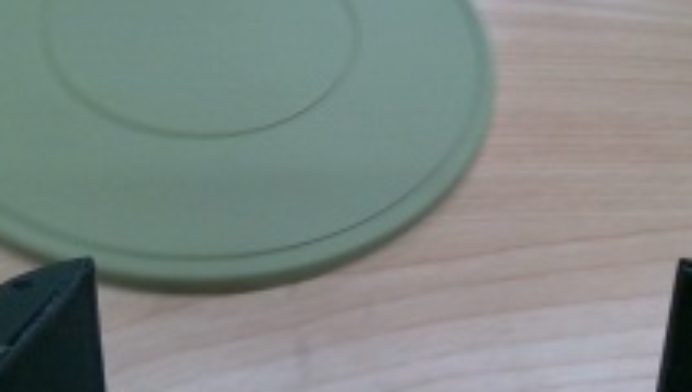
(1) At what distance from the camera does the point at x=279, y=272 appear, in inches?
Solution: 5.9in
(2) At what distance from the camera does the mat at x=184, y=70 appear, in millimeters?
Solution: 180mm
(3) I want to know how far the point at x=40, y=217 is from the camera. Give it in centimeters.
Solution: 14.8cm
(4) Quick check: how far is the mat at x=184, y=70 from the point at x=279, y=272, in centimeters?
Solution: 6.3cm
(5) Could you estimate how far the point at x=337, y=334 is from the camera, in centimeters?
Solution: 14.5cm
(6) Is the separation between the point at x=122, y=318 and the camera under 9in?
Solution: yes
